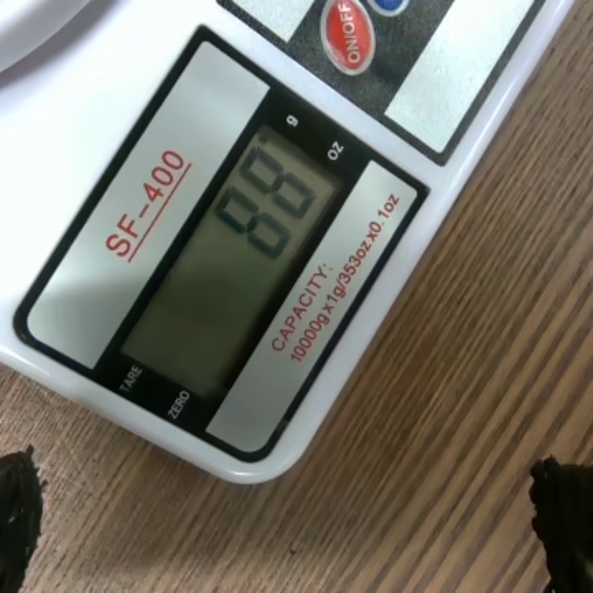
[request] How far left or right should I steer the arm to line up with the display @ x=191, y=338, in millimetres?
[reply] Roughly 20 millimetres left for the display @ x=191, y=338.
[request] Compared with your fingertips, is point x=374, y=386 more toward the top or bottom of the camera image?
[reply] Point x=374, y=386 is closer to the top edge than the fingertips.
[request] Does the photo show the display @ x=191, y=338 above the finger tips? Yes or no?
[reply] Yes.
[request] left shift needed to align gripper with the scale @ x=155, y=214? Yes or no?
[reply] Yes.
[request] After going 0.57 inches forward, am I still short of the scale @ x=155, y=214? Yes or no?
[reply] Yes.
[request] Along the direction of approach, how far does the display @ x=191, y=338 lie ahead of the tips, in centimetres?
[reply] 1.9 centimetres ahead.
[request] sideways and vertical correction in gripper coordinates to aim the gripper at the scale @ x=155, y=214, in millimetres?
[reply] Go 27 millimetres left and 42 millimetres up.
